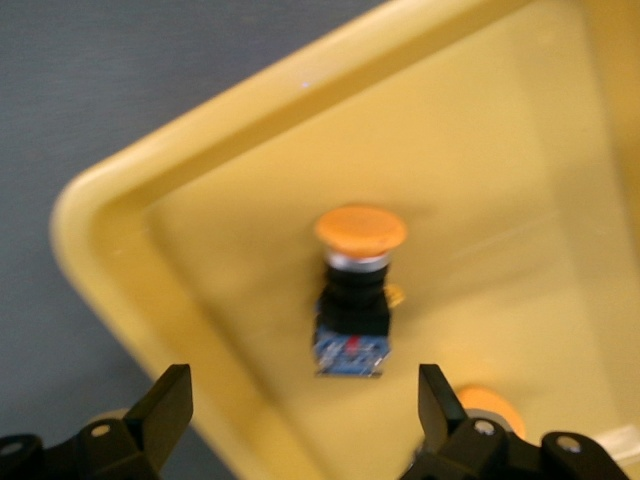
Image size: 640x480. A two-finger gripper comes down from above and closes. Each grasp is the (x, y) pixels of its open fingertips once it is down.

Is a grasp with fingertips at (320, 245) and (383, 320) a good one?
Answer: No

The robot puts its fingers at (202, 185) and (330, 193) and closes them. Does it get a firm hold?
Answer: No

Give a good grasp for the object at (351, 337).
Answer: [[299, 281], [406, 287]]

